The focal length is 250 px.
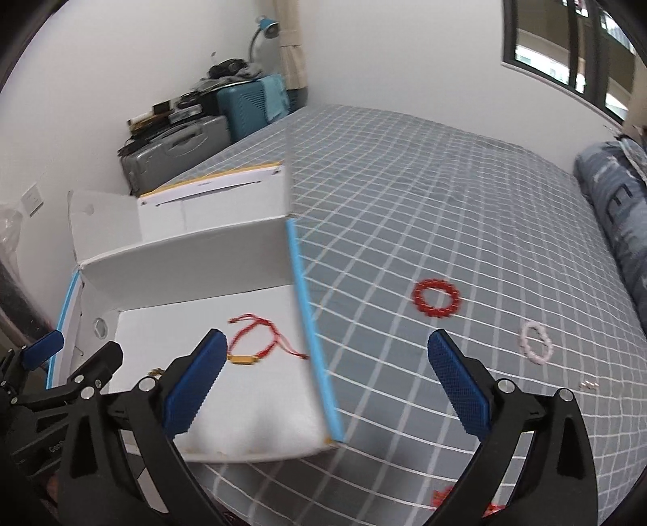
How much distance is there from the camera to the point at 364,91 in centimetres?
100.1

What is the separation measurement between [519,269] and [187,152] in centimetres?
107.3

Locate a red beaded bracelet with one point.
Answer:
[436,300]

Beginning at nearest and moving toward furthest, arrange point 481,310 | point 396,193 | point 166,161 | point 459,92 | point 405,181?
point 481,310 < point 396,193 < point 405,181 < point 166,161 < point 459,92

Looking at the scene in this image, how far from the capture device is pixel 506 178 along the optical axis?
0.675m

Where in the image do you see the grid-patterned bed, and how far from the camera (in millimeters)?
(404, 194), 577 millimeters

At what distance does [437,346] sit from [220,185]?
489 millimetres

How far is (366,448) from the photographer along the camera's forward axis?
20.6 cm

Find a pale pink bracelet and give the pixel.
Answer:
(535,343)

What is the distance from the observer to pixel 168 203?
17.27 inches

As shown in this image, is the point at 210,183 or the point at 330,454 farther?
the point at 210,183

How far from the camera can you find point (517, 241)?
46.0 cm

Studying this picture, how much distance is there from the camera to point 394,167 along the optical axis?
2.278ft

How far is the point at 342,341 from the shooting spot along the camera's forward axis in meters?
0.300

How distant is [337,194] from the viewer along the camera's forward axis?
569mm

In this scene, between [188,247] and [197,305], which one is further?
[197,305]

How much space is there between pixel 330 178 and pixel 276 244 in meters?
0.402

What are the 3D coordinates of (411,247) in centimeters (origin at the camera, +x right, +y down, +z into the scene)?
(14.6, -3.0, 43.4)

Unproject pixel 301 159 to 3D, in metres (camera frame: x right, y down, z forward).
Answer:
(-0.094, -0.330, 0.738)

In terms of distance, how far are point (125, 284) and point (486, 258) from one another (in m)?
0.619
